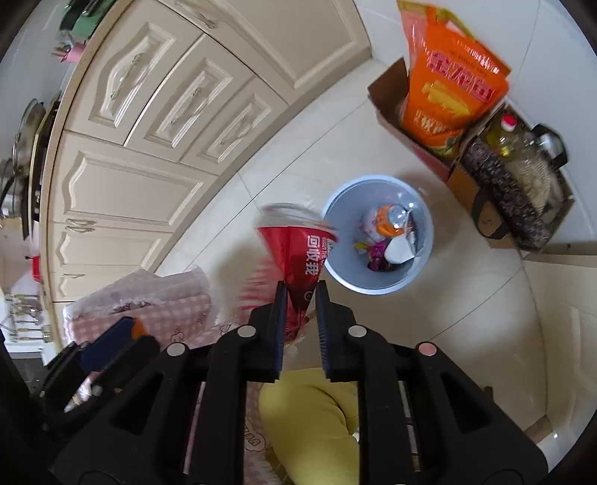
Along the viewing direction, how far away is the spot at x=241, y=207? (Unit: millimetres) The z-distance from the camera to the spot at x=241, y=207 is 945 millimetres.
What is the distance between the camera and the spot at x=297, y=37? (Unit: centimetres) In camera coordinates, the spot at x=297, y=37 has a depth of 51.5 centimetres.
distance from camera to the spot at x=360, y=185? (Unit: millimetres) In camera coordinates, the spot at x=360, y=185 has a depth of 487 millimetres.
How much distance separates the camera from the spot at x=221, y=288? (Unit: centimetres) In camera coordinates, the spot at x=221, y=288 has a depth of 97.8 centimetres.
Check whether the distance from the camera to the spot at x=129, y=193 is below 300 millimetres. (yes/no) no
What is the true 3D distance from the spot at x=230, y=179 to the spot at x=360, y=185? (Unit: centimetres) As the crow flies, the spot at x=230, y=179 to the spot at x=360, y=185 is 67.2 centimetres.
